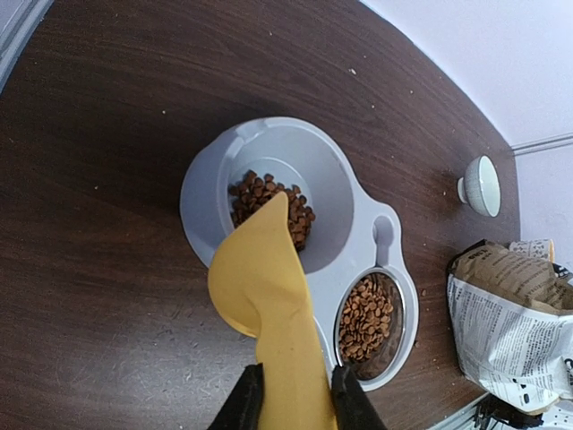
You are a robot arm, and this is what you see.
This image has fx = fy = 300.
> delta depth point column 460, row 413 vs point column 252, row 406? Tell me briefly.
41.2cm, approximately.
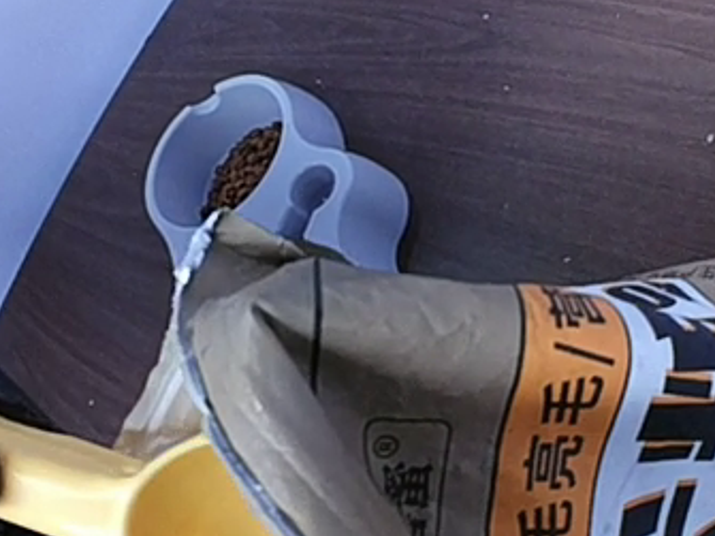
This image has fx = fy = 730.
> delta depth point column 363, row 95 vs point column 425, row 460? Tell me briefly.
42.0cm, approximately.
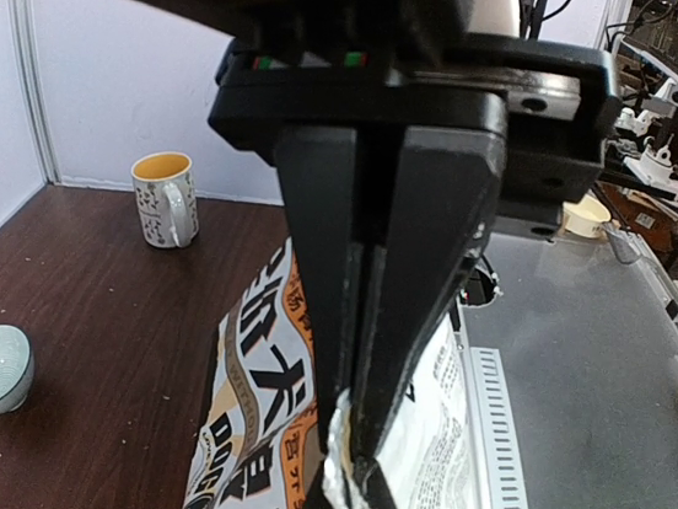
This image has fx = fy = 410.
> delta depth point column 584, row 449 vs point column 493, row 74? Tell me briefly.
29.3cm, approximately.
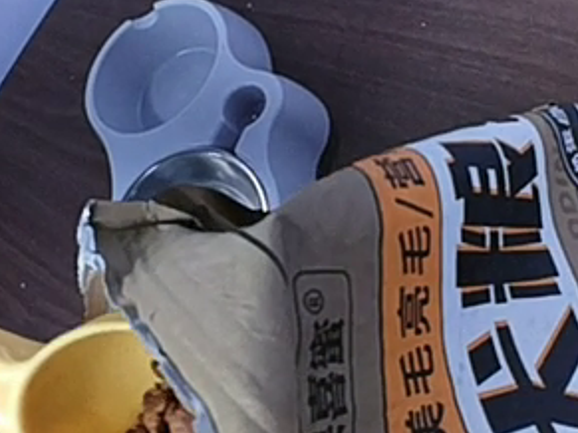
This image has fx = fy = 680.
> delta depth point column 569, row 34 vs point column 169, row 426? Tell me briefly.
26.2cm, approximately.
